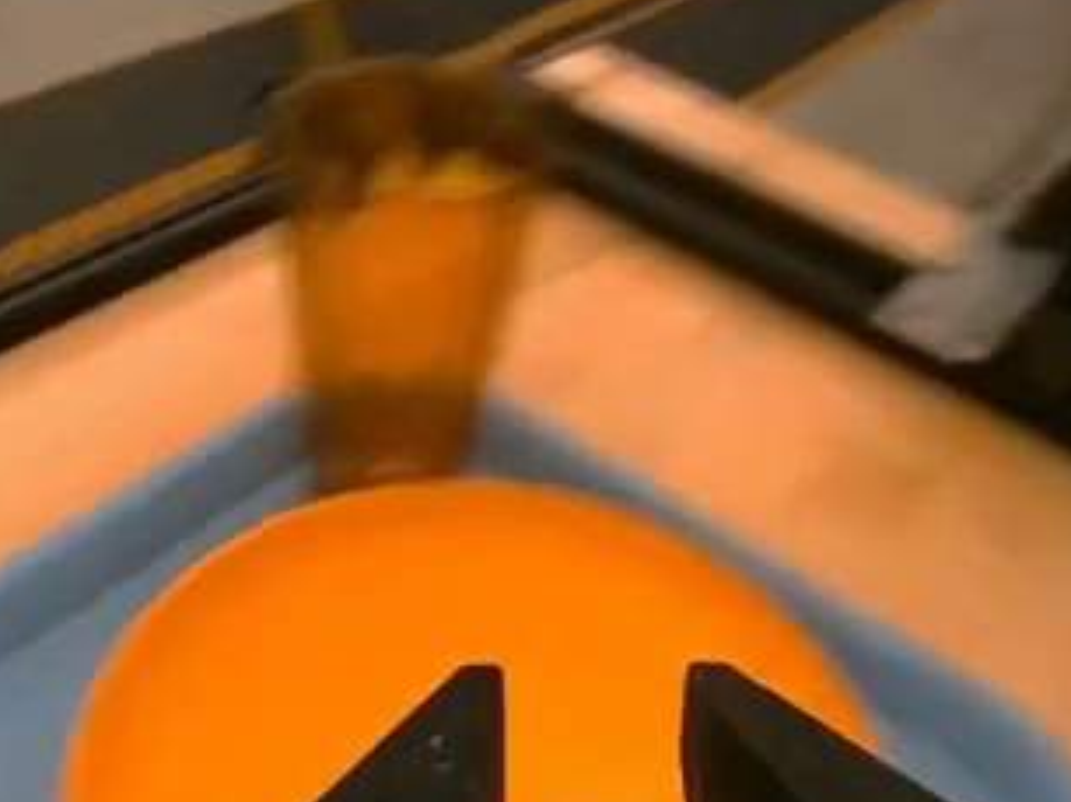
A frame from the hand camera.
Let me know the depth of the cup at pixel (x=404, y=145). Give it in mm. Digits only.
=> 380
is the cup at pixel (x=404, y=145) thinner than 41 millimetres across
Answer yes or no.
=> No
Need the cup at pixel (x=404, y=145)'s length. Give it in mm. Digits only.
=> 146
